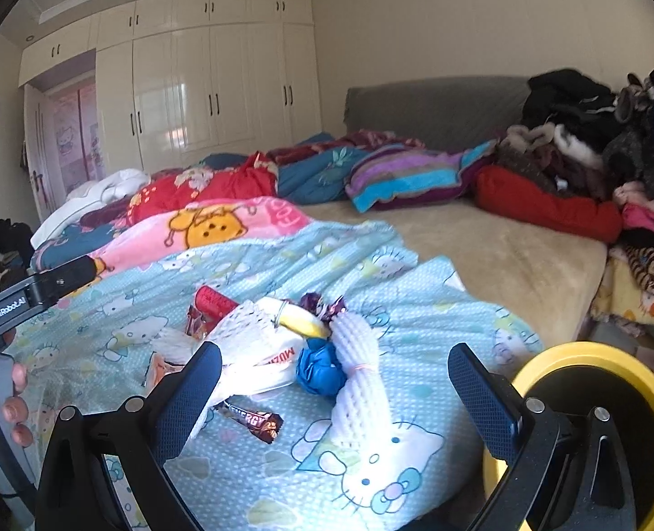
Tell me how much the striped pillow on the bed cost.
The photo doesn't show what the striped pillow cost, so I can't tell.
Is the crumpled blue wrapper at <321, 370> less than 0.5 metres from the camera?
yes
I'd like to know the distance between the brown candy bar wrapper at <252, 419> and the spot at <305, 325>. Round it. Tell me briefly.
Looks like 0.12 metres.
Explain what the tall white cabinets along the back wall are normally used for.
They are normally used for storing clothes, bedding and other household things.
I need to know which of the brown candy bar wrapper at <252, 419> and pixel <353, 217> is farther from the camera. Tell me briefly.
Pixel <353, 217>, I'd say.
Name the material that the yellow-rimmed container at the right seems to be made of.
Plastic
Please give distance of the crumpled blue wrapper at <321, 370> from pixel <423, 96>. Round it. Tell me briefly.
Looks like 1.84 metres.
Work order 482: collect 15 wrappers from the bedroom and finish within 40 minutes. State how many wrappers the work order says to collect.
The work order says to collect 15 wrappers.
